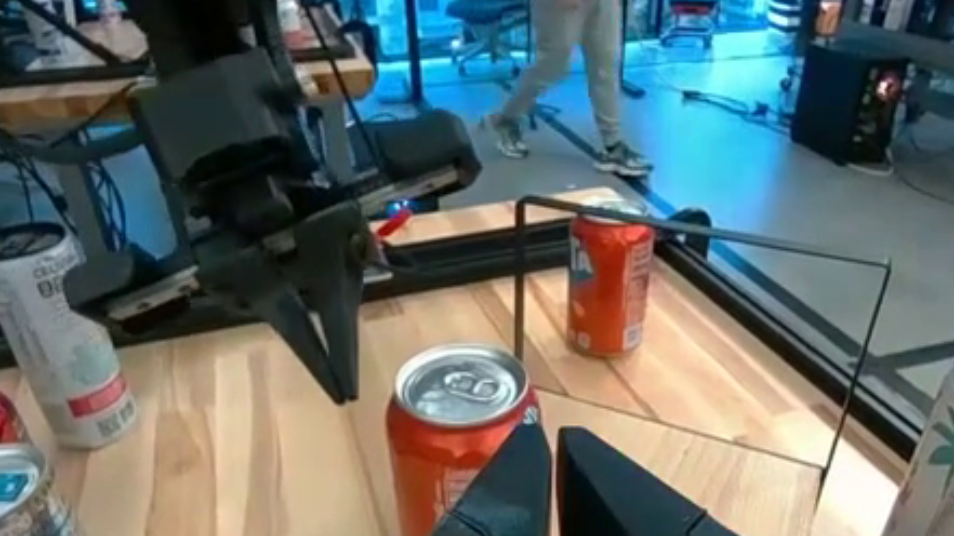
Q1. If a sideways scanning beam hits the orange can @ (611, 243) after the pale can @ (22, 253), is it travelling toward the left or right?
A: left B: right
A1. B

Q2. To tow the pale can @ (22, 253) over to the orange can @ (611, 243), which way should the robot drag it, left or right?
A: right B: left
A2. A

